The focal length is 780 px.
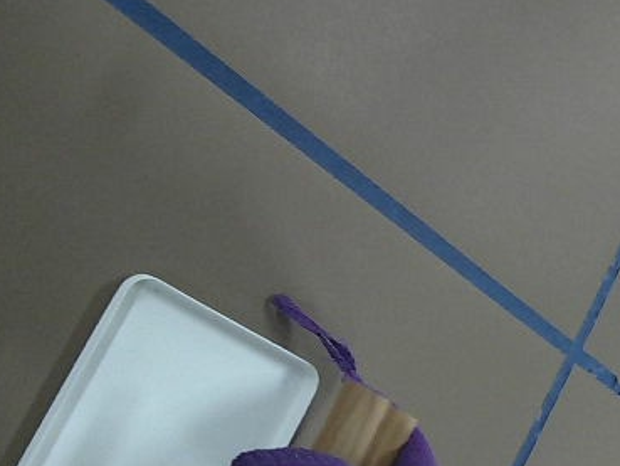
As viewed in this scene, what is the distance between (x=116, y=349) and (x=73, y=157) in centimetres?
7.9

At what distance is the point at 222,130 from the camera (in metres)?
0.338

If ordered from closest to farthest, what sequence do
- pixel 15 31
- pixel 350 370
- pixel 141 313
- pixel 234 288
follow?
pixel 15 31 → pixel 141 313 → pixel 234 288 → pixel 350 370

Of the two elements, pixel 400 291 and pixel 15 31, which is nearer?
pixel 15 31

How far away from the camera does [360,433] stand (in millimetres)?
226

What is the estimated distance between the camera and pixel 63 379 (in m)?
0.314

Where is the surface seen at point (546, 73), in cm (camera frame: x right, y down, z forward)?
(13.0, -8.7, 43.2)

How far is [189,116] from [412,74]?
0.118m

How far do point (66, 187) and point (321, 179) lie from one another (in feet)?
0.380

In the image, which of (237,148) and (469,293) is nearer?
(237,148)

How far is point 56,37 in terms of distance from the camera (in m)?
0.299

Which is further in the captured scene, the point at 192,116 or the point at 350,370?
the point at 350,370

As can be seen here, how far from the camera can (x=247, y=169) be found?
0.346 m

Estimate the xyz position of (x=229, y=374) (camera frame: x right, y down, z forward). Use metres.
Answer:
(-0.036, 0.064, 0.350)

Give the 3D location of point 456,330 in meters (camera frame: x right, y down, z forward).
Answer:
(0.080, 0.053, 0.421)

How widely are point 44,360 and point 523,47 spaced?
0.940ft

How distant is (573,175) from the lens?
45.3cm

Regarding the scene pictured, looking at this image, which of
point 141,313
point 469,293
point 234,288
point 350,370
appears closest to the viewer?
point 141,313

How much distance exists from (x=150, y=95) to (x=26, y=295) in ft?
0.304

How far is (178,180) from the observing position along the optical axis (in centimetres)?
33.0

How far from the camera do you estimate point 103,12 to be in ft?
1.007

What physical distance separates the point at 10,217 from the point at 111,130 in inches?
2.02

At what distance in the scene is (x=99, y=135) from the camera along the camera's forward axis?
0.311 m
